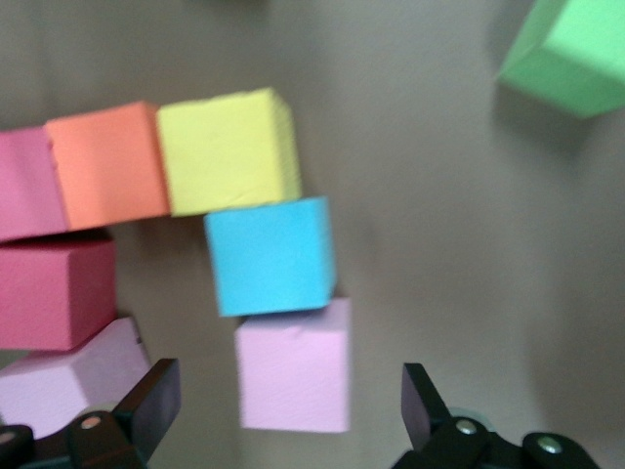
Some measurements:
In image terms, is the pink foam cube at (x=31, y=200) left of the end effector? Answer yes or no.
Answer: yes
In image terms, is the blue block at (x=271, y=251) left of the end effector? Answer yes or no.
Answer: yes
What's the vertical misalignment between the gripper heading and the pink foam cube at (x=31, y=200), seen in the wrist cam (meters)? Reply in plain English.
Answer: On the wrist cam picture, the pink foam cube at (x=31, y=200) is away from where the fingers aim, vertically, by 0.079 m up.
How far away from the viewer does the pink foam cube at (x=31, y=200) sit (meters)? Reply in plain English.
Answer: Along the camera's viewing axis, the pink foam cube at (x=31, y=200) is 0.216 m out.
Hand frame: the blue block at (x=271, y=251)'s up/down offset from the tool axis (meters)? Reply in plain English.
Answer: The up/down offset of the blue block at (x=271, y=251) from the tool axis, in the gripper's frame, is 0.052 m up.
Determine how far the end effector tips are from the pink block at (x=291, y=354). I need it in meters. Reply in plain English.
Answer: Straight-line range from the fingertips to the pink block at (x=291, y=354): 0.037 m.
